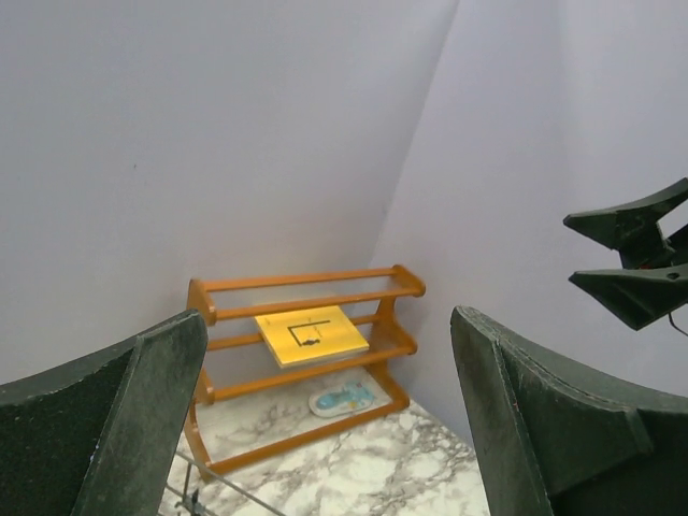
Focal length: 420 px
Relative to the camera, the spot at pixel [101, 387] sits at a depth of 0.085 m.
Relative to the camera, the spot at pixel [218, 367] sits at a depth of 0.838 m.
Relative to the camera, the spot at pixel [170, 204] sits at a depth of 0.648 m.
